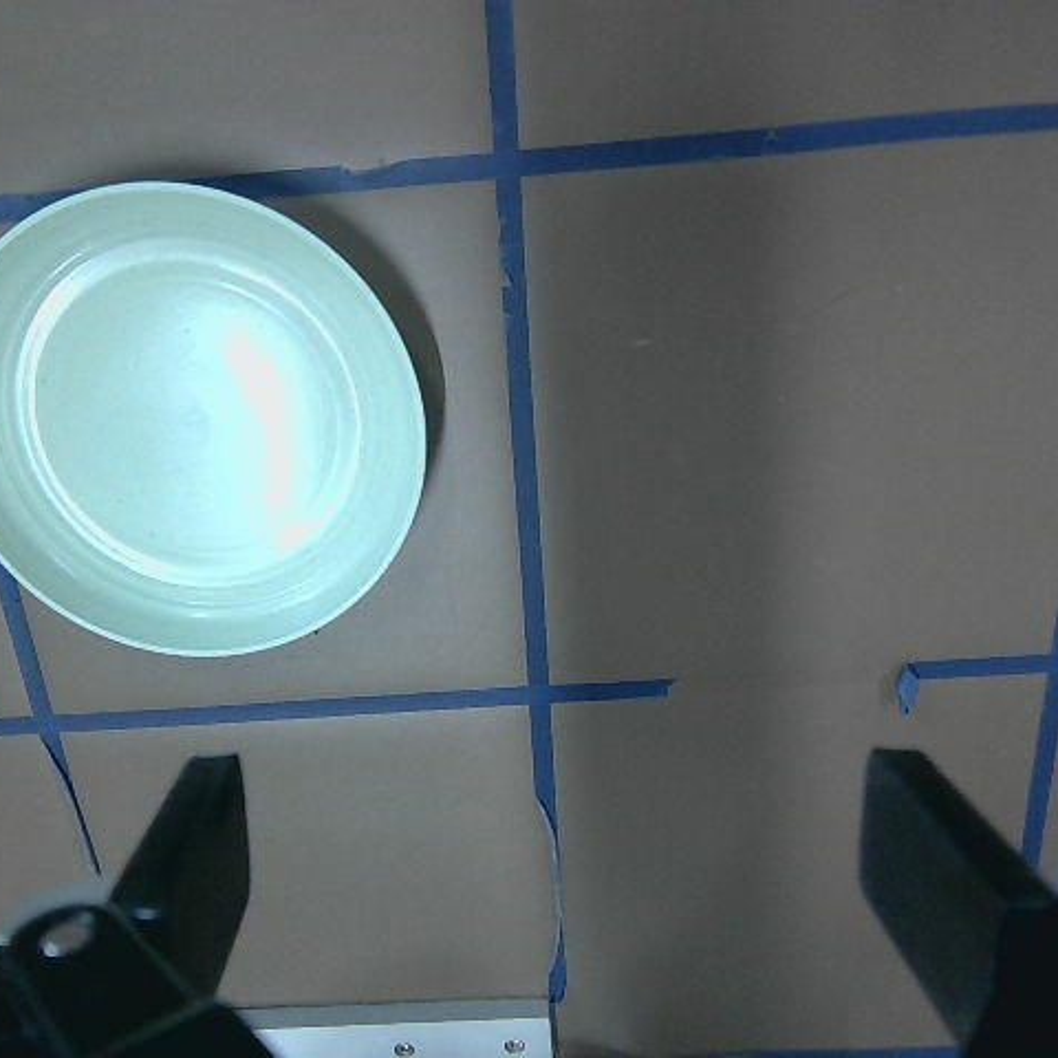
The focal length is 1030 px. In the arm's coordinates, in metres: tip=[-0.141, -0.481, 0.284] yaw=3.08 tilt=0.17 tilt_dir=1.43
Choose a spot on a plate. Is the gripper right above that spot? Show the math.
Plate: pixel (179, 402)
Going straight down, the gripper lands at: (529, 370)
Error right in the picture ≈ -0.145 m
Error up in the picture ≈ -0.011 m
Picture right, in the arm's axes = (cos(yaw), sin(yaw)) = (cos(3.08), sin(3.08)) = (-0.998, 0.062)
Picture up, in the arm's axes = (-sin(yaw), cos(yaw)) = (-0.062, -0.998)
Move = error right * picture right + error up * picture up = -0.145 * (-0.998, 0.062) + (-0.011) * (-0.062, -0.998) = (0.145, 0.002) m
New position = tip + move = (-0.141, -0.481) + (0.145, 0.002) = (0.004, -0.479) m
Distance to move = sqrt(0.145^2 + 0.002^2) = 0.145 m
Lined up (within 0.02 m)? 0.145 >= 0.02, so no
